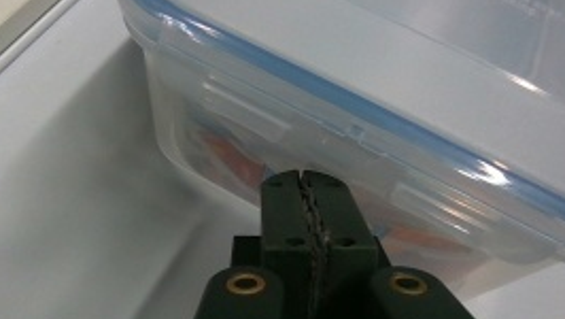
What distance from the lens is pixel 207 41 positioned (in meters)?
0.093

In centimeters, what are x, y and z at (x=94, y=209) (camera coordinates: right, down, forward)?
(-5.7, 1.5, 13.5)

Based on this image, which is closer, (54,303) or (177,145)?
(54,303)

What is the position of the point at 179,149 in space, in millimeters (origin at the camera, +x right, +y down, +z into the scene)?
(-32, -3, 141)

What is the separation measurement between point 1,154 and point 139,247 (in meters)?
0.054

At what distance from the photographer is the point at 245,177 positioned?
5.20 inches

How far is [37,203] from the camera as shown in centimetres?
13.3

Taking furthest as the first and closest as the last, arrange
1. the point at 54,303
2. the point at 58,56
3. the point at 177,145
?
the point at 58,56 → the point at 177,145 → the point at 54,303

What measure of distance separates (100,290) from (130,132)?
0.174 ft

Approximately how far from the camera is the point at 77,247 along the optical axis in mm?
128

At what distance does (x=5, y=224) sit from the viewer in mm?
128

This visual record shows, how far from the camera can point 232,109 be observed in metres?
0.104

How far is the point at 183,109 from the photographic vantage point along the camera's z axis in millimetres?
116

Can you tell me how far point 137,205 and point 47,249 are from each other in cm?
2.8

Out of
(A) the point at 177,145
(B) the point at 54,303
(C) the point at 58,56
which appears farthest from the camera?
(C) the point at 58,56

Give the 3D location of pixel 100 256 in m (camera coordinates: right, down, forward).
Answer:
(-0.052, 0.028, 0.128)

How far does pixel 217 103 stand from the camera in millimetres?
104

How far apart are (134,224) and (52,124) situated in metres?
0.046

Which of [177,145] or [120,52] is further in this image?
[120,52]

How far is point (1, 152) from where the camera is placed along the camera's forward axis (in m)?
0.139

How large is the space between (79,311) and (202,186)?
5.1 centimetres

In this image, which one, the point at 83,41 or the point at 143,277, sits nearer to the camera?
the point at 143,277

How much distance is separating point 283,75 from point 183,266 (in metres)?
0.068
